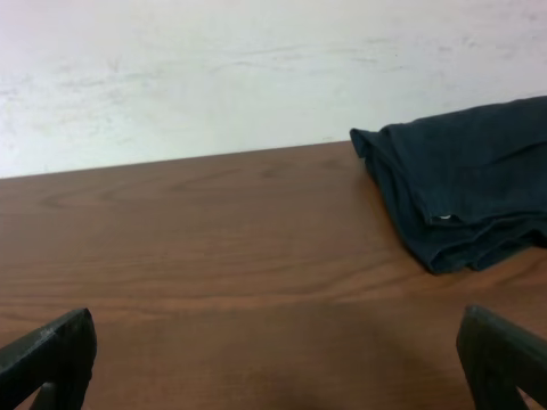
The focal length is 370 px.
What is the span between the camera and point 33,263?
0.418m

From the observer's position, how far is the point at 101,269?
1.297ft

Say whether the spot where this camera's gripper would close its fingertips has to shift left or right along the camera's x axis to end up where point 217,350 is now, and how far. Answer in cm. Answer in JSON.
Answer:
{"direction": "left", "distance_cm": 4.4}

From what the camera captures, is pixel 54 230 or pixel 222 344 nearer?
pixel 222 344

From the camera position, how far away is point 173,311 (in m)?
0.334

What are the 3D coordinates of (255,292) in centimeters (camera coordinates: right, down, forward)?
(-1.6, 8.1, 34.2)

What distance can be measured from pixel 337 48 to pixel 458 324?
16.34 inches

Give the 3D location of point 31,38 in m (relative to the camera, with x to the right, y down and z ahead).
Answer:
(-0.351, -0.242, 0.530)

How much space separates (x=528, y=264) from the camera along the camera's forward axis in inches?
13.18

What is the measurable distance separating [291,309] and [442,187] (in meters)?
0.201

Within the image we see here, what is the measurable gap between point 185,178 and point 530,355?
1.733 ft

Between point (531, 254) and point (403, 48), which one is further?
point (403, 48)

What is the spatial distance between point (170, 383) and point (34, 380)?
0.221 metres

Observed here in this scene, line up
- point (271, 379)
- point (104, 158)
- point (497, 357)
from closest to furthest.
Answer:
1. point (497, 357)
2. point (271, 379)
3. point (104, 158)

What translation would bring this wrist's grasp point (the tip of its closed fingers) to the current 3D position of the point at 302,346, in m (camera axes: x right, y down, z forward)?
(0.023, 0.076, 0.192)

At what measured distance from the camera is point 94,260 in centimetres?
41.1

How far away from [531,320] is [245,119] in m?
0.456

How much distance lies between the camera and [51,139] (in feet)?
1.992

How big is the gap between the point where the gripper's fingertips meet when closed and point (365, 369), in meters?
0.201

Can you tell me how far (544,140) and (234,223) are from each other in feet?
1.206

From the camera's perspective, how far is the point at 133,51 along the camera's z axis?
0.540 m

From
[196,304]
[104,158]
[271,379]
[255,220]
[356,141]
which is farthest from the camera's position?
[104,158]

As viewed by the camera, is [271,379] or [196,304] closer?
[271,379]

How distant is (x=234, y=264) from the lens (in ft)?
1.244

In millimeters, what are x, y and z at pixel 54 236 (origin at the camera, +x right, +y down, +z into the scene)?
(-275, 39, 461)

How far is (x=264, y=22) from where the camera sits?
52.4cm

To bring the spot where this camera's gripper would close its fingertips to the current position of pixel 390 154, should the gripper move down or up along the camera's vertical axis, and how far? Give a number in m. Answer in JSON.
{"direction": "up", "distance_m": 0.095}
